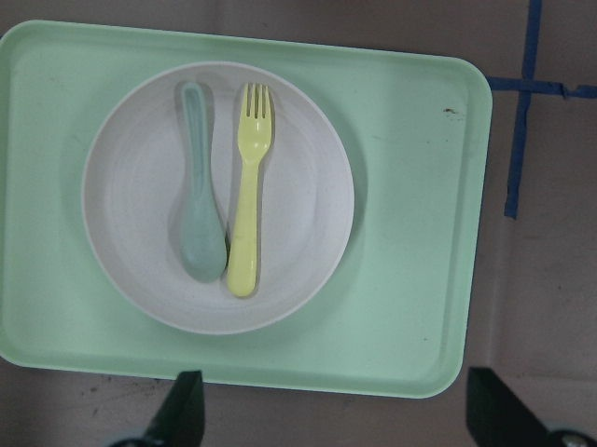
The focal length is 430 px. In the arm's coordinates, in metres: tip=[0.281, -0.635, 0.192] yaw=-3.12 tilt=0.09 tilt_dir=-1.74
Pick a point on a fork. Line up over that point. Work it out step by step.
Fork: pixel (256, 120)
Where the gripper would land: (313, 294)
Gap right in the image ~ -0.042 m
Gap up in the image ~ 0.135 m
Image right, in the arm's axes = (cos(yaw), sin(yaw)) = (cos(-3.12), sin(-3.12)) = (-1.000, -0.022)
Image up, in the arm's axes = (-sin(yaw), cos(yaw)) = (0.022, -1.000)
Move = gap right * image right + gap up * image up = -0.042 * (-1.000, -0.022) + 0.135 * (0.022, -1.000) = (0.045, -0.134) m
Target = tip + move = (0.281, -0.635) + (0.045, -0.134) = (0.326, -0.769) m
Length of the move = sqrt(0.045**2 + (-0.134)**2) = 0.141 m
Lined up before moving (within 0.02 m)? 0.141 >= 0.02, so no
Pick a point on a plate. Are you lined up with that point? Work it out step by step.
Plate: pixel (133, 179)
Where the gripper would land: (313, 294)
Gap right in the image ~ -0.137 m
Gap up in the image ~ 0.093 m
Image right, in the arm's axes = (cos(yaw), sin(yaw)) = (cos(-3.12), sin(-3.12)) = (-1.000, -0.022)
Image up, in the arm's axes = (-sin(yaw), cos(yaw)) = (0.022, -1.000)
Move = gap right * image right + gap up * image up = -0.137 * (-1.000, -0.022) + 0.093 * (0.022, -1.000) = (0.139, -0.090) m
Target = tip + move = (0.281, -0.635) + (0.139, -0.090) = (0.420, -0.725) m
Length of the move = sqrt(0.139**2 + (-0.090)**2) = 0.166 m
Lined up (within 0.02 m)? 0.166 >= 0.02, so no
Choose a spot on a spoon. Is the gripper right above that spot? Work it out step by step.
Spoon: pixel (203, 253)
Where the gripper would land: (313, 294)
Gap right in the image ~ -0.085 m
Gap up in the image ~ 0.035 m
Image right, in the arm's axes = (cos(yaw), sin(yaw)) = (cos(-3.12), sin(-3.12)) = (-1.000, -0.022)
Image up, in the arm's axes = (-sin(yaw), cos(yaw)) = (0.022, -1.000)
Move = gap right * image right + gap up * image up = -0.085 * (-1.000, -0.022) + 0.035 * (0.022, -1.000) = (0.086, -0.033) m
Target = tip + move = (0.281, -0.635) + (0.086, -0.033) = (0.367, -0.668) m
Length of the move = sqrt(0.086**2 + (-0.033)**2) = 0.092 m
Lined up (within 0.02 m)? 0.092 >= 0.02, so no
